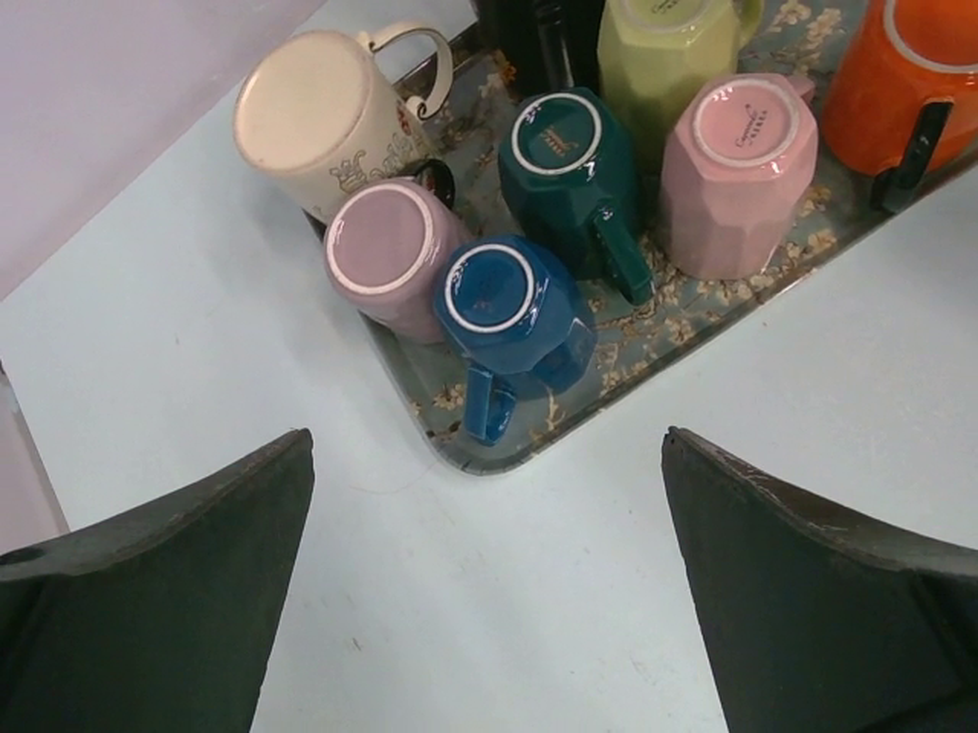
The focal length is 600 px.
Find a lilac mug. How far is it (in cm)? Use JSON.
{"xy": [390, 252], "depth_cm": 35.5}
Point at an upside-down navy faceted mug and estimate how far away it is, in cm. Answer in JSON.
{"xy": [512, 306], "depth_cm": 29.7}
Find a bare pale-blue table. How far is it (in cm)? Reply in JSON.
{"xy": [200, 338], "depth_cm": 49.3}
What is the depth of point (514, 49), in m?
0.384
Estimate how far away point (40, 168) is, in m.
0.506
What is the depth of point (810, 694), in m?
0.081
